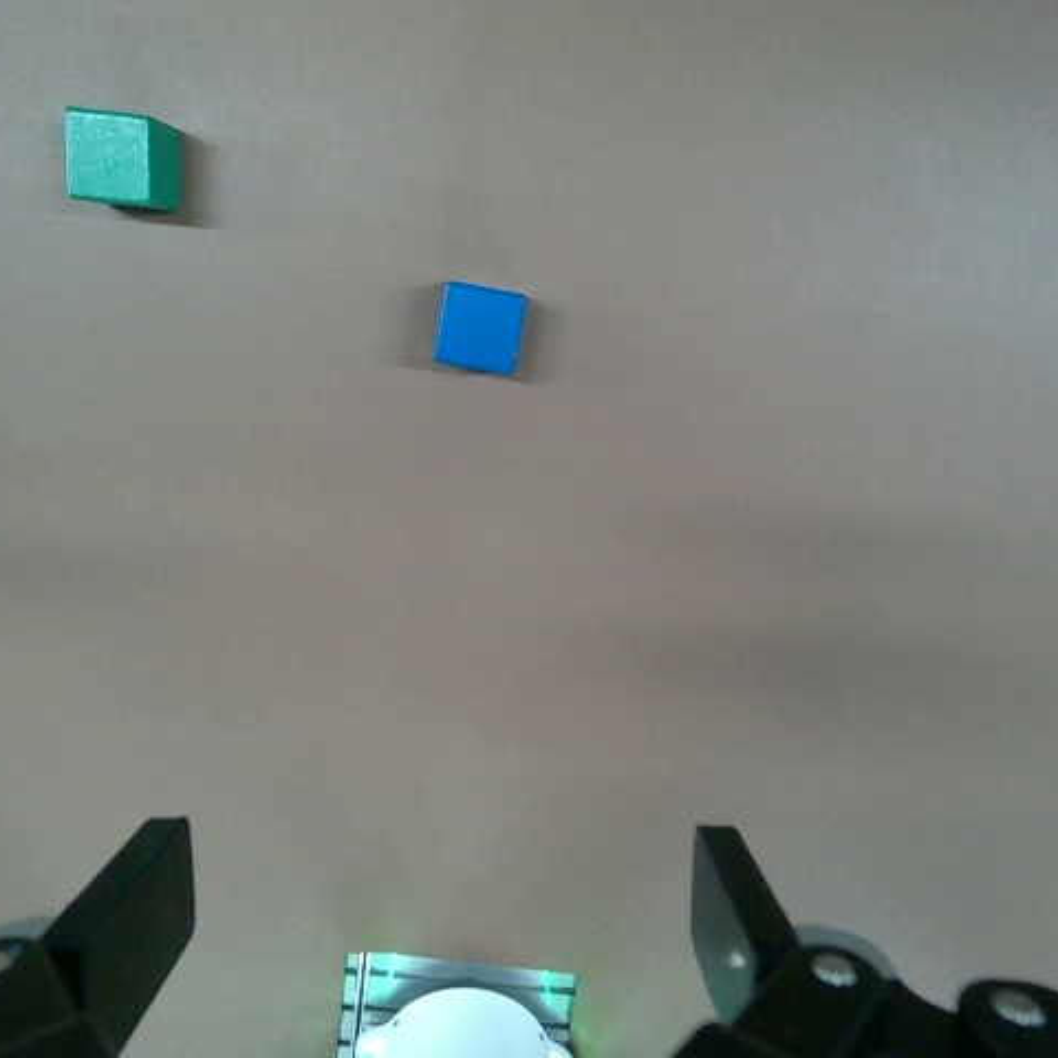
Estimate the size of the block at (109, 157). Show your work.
True size ≈ 6.4 cm
Endpoints: (67, 153), (181, 165)
Size in the image = √((181 − 67)² + (165 − 153)²) = 115 px
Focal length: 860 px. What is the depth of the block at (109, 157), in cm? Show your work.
Distance from the camera = focal length × true size ÷ size in the image = 860 × 6.4 ÷ 115 = 47.9 cm
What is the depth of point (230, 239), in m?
0.554
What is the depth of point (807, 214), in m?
0.554
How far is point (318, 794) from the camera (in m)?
0.674
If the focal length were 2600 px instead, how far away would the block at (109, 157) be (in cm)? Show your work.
Distance from the camera = focal length × true size ÷ size in the image = 2600 × 6.4 ÷ 115 = 144.7 cm
